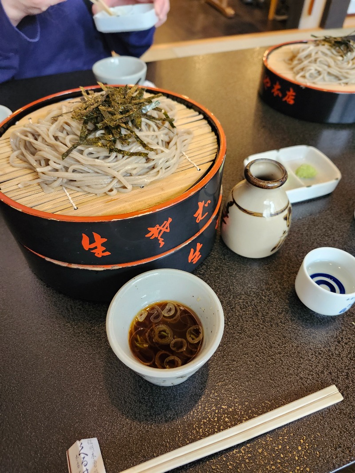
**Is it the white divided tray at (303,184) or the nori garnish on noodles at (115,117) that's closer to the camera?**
nori garnish on noodles

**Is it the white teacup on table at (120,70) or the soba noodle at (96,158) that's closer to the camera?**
soba noodle

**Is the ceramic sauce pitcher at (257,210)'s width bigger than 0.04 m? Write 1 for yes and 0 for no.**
1

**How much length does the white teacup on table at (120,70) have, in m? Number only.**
0.079

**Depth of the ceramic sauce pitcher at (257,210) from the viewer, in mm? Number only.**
424

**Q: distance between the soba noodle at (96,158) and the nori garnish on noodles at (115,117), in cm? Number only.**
4.3

